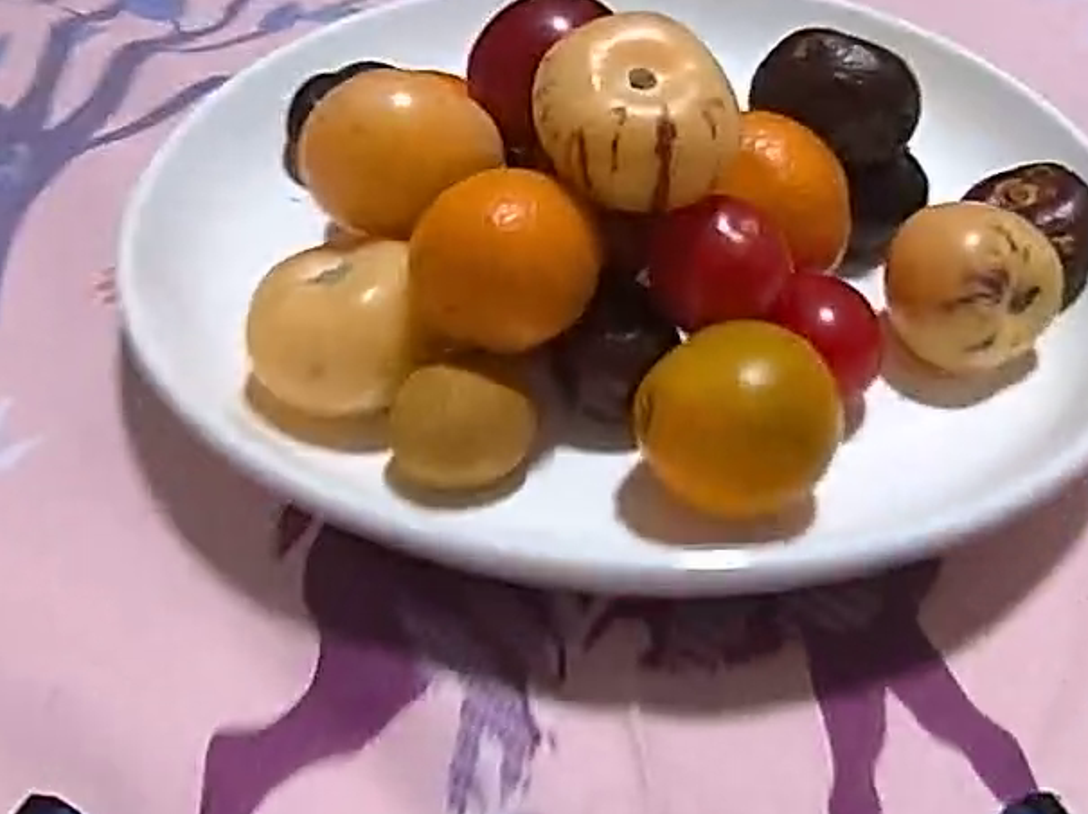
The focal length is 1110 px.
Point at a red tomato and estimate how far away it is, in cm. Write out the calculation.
Location: (718, 265)
Edge pixels: (648, 273), (788, 248)
Span in pixels = √((788 - 648)² + (273 - 248)²) = 142 px
True span ≈ 2.8 cm
Distance from the camera = focal length × true span / span in pixels = 1110 × 2.8 / 142 = 21.9 cm
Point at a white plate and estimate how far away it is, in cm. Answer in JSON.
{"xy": [937, 468], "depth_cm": 22.4}
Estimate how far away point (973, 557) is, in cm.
21.9
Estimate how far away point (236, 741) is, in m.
0.192
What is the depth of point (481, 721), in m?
0.190
